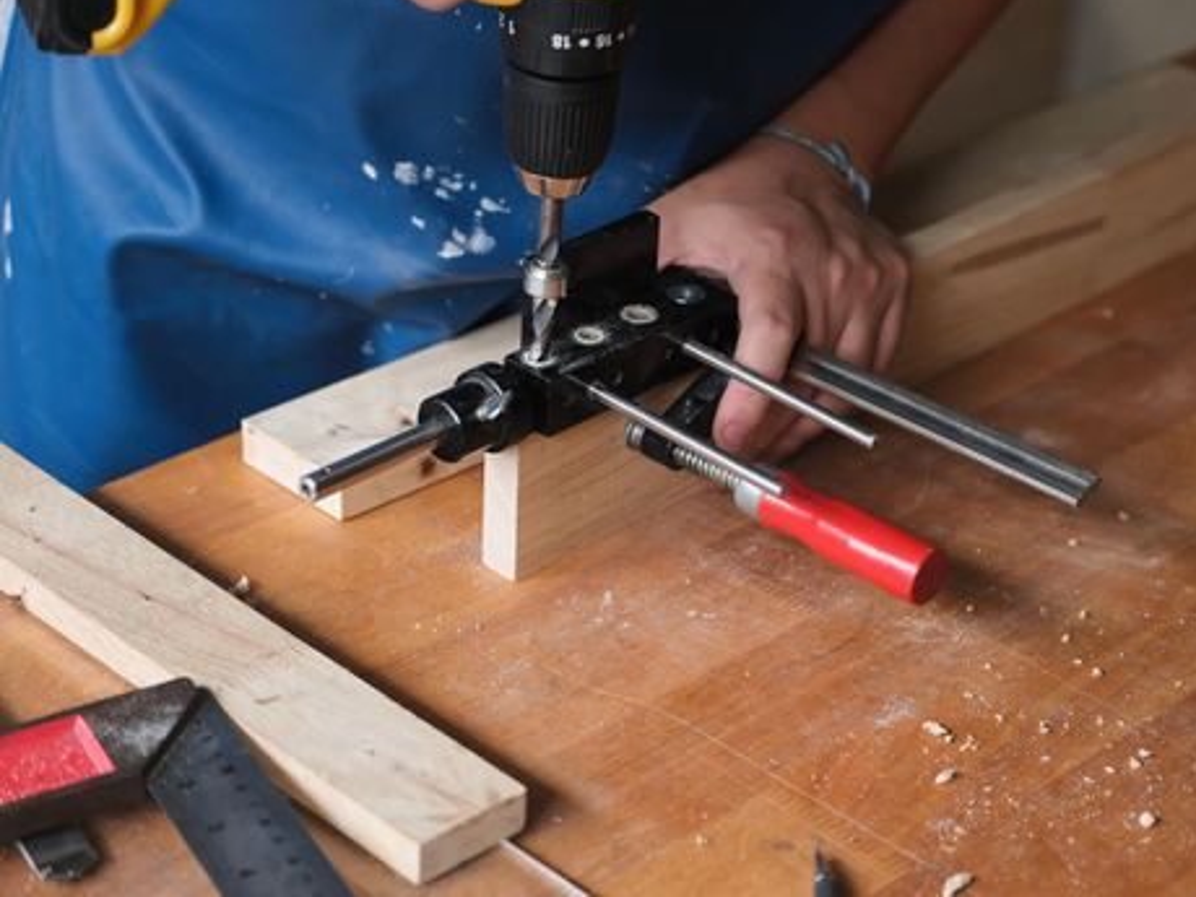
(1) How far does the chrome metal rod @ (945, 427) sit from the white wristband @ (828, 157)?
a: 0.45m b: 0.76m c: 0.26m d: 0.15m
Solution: c
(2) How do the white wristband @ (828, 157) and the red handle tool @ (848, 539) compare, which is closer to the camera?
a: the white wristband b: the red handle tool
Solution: b
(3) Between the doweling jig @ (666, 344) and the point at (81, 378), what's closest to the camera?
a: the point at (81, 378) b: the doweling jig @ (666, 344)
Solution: b
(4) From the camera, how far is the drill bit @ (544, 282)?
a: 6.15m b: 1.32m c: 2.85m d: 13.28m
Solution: b
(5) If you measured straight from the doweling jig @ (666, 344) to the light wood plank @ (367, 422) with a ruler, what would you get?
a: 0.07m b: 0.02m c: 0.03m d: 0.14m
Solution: d
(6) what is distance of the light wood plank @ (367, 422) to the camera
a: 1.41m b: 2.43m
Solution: a
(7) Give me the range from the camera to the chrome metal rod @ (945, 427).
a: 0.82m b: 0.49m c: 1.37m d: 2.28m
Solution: c
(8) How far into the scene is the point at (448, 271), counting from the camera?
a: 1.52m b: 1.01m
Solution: a
